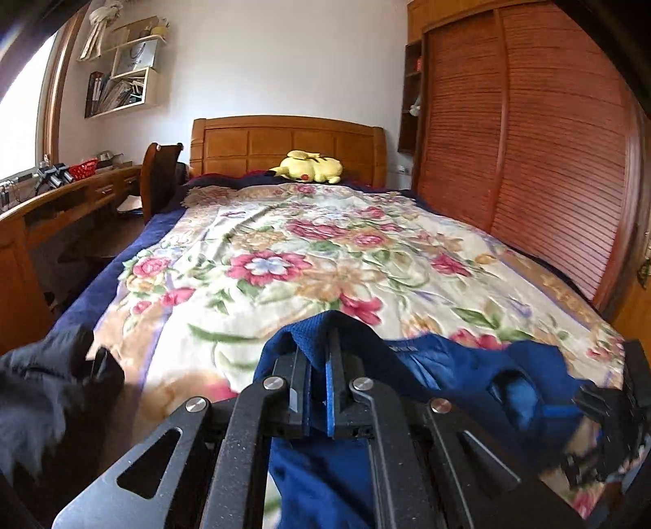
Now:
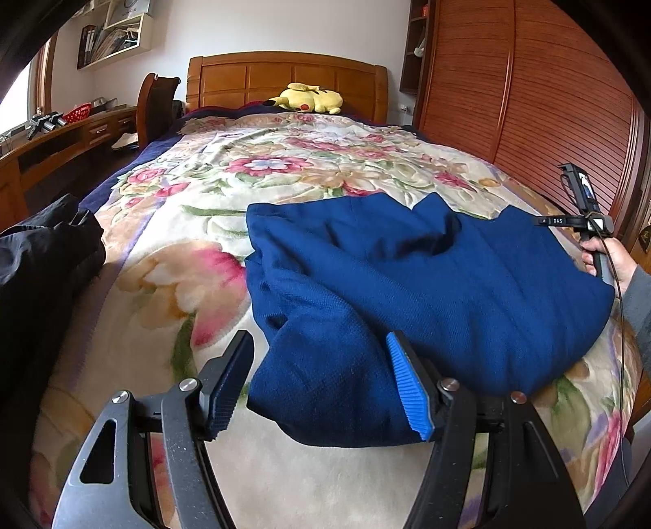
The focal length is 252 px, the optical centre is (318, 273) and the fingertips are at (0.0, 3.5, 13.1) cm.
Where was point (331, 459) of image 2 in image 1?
out of view
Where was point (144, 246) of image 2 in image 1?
[159, 371]
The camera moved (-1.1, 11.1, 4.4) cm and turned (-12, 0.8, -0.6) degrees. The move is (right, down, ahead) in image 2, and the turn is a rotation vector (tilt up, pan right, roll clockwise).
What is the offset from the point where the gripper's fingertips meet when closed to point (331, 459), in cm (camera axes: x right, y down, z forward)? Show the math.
Same point in image 1: out of view, so can't triangulate
Depth by eye ~ 12.2 cm
Right of the camera ~ 0.8 cm
Down from the camera ~ 11.2 cm
Offset = (right, down, depth) - fingertips = (0.8, 11.2, 12.2) - (0.0, 3.5, 13.1) = (0.8, 7.7, -0.9) cm
Between the fingers? no
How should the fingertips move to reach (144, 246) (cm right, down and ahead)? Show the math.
Same point in image 1: (159, 371)
Lens distortion: too large to triangulate
Depth by eye ~ 26.2 cm
Right of the camera ~ -22.0 cm
Down from the camera ~ -3.4 cm
Offset = (right, down, depth) - fingertips = (-22.0, -3.4, 26.2) - (0.0, 3.5, 13.1) = (-22.0, -6.9, 13.1) cm
Between the fingers? no
